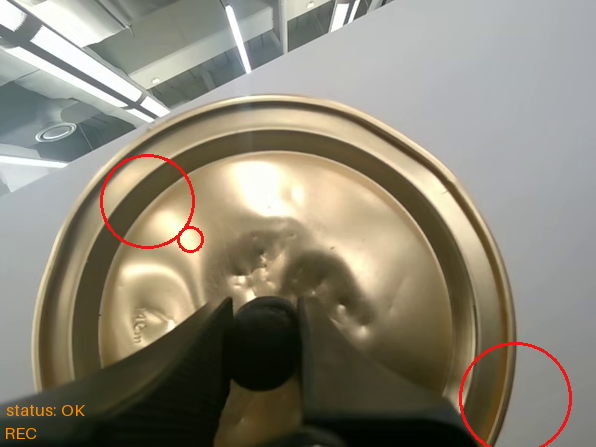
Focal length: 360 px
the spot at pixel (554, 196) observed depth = 36.5 centimeters.
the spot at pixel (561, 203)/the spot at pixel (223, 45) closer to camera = The spot at pixel (561, 203).
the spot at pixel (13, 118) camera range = 126.8 centimeters.
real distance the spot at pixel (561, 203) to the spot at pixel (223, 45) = 149.8 centimeters.
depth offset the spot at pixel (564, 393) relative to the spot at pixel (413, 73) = -8.4 centimeters.
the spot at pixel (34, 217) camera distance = 38.3 centimeters.
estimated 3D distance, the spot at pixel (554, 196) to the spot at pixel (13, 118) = 160.7 centimeters.
